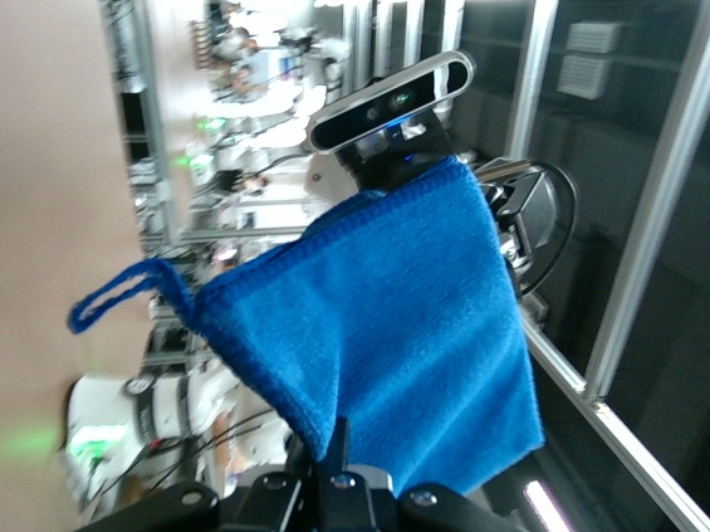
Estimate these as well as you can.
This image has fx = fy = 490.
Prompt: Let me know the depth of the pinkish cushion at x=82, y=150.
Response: I don't see any pinkish cushion in this image.

